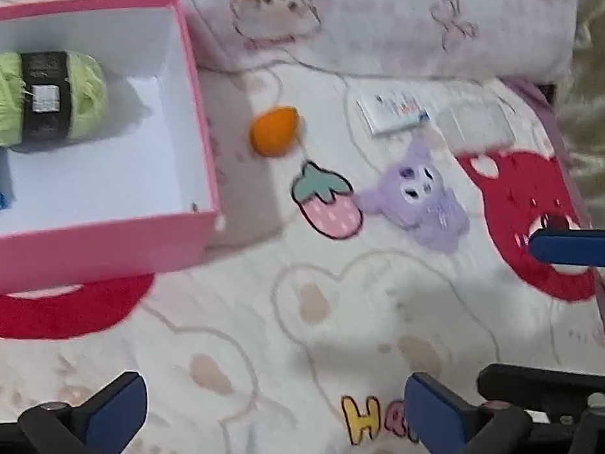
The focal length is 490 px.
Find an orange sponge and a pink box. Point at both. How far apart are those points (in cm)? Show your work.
Orange sponge: pixel (275, 128), depth ~ 42.2 cm
Pink box: pixel (20, 272), depth ~ 30.6 cm
Difference across the image ~ 22.1 cm
Depth difference = 42.2 - 30.6 = 11.6 cm
Distance = sqrt(difference across the image**2 + depth difference**2) = sqrt(22.1**2 + 11.6**2) = 25.0 cm
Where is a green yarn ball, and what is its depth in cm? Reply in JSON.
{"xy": [39, 98], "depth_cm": 33.1}
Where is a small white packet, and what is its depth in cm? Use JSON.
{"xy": [392, 112], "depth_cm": 48.5}
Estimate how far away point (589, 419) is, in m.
0.082
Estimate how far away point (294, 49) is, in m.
0.469
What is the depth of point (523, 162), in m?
0.542
